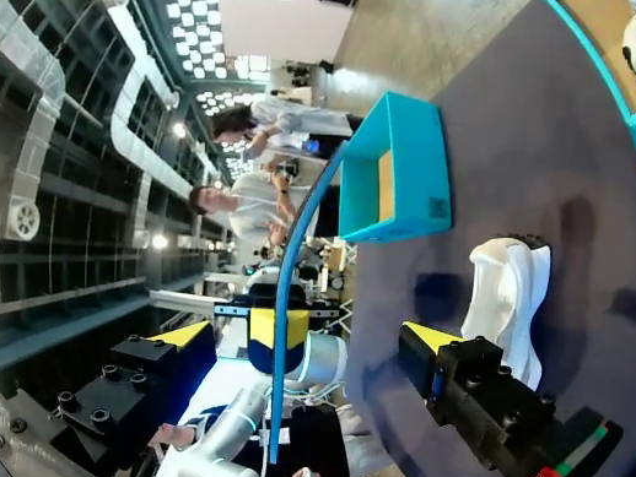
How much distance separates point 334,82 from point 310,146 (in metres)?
4.809

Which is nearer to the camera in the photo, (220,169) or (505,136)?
(505,136)

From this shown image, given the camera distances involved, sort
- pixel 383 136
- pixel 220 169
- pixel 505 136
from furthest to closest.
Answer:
pixel 220 169
pixel 383 136
pixel 505 136

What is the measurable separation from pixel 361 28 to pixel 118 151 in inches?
205.16

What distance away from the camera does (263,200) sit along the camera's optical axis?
148.4 centimetres

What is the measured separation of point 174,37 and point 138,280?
6.364m

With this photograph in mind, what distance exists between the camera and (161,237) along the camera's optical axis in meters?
6.004

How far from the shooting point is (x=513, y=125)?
30.3 cm

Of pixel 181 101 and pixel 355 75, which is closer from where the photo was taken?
pixel 355 75

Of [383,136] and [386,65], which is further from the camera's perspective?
[386,65]

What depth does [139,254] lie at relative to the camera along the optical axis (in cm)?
546.8

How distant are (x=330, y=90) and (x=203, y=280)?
6.283 m

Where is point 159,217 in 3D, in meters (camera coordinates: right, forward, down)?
(-4.215, 5.937, -0.538)

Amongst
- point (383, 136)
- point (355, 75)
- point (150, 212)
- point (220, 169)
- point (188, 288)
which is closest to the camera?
point (383, 136)

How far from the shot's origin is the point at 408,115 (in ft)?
1.603

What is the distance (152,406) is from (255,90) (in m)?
7.731

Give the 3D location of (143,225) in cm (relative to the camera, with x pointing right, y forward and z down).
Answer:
(-431.4, 534.1, -31.4)

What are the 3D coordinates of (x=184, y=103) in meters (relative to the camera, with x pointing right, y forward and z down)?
(-3.733, 5.876, -3.809)

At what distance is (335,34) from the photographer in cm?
439.3

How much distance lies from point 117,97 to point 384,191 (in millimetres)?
5642

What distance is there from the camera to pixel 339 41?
180.04 inches

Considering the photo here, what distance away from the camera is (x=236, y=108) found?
132.9 cm

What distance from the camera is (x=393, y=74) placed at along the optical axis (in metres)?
2.355
